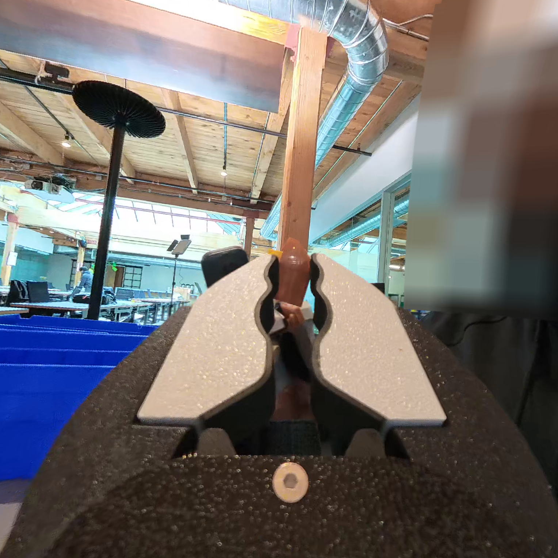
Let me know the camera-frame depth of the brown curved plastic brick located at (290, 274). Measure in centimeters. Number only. 13.2
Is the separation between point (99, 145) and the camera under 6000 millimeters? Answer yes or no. Yes
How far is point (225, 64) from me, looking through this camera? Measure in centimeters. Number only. 209.0
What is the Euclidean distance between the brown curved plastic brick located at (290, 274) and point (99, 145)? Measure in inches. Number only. 226.7
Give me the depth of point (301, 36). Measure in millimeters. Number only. 1925
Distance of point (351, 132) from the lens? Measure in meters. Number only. 3.695
